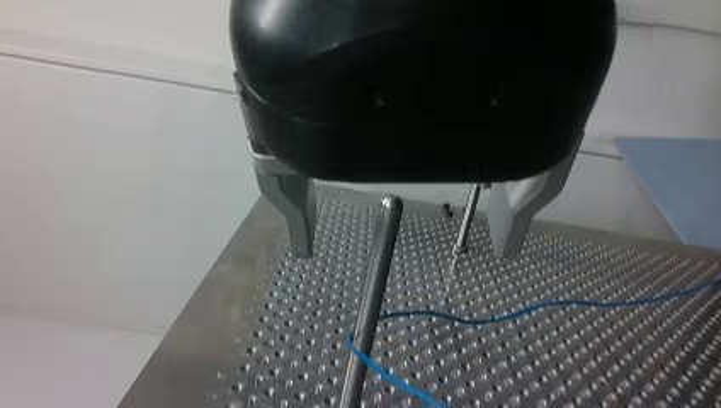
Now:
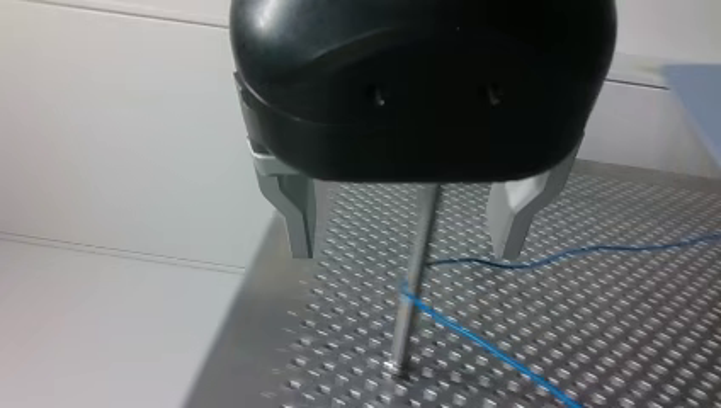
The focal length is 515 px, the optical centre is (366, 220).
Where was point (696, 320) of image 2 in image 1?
[670, 383]
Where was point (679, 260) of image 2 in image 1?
[645, 320]
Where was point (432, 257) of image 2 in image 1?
[387, 313]
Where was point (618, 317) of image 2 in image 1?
[586, 379]
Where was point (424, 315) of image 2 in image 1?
[376, 377]
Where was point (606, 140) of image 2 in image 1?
[563, 205]
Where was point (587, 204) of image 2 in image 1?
[549, 262]
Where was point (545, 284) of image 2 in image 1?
[508, 344]
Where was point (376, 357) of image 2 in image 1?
out of view
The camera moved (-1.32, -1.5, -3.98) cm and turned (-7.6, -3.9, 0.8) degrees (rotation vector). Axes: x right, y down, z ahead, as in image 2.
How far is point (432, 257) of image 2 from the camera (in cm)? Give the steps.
Same point in image 1: (387, 313)
Lens distortion: small
Without the rotation = (387, 313) rotated by (7.6, 3.9, -0.8) degrees = (423, 243)
Parallax in y = 243 − 257 = -14 px
Pixels from centre = 243 − 220 = 23 px
Depth = (focal length × move down − pixels from centre × move ahead) ÷ parallax = (515 × (-1.5) − 23 × (-3.98)) ÷ (-14) = (-772.5 − (-91.54)) ÷ (-14) = -680.96 ÷ (-14) = 48.6 cm
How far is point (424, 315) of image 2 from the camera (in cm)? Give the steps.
Same point in image 1: (376, 377)
Lens distortion: small
Without the rotation = (376, 377) rotated by (7.6, 3.9, -0.8) degrees = (412, 305)
Parallax in x = 412 − 424 = -12 px
Pixels from centre = 412 − 366 = 46 px
Depth = (focal length × move right − pixels from centre × move ahead) ÷ parallax = (515 × (-1.32) − 46 × (-3.98)) ÷ (-12) = (-679.8 − (-183.08)) ÷ (-12) = -496.72 ÷ (-12) = 41.4 cm
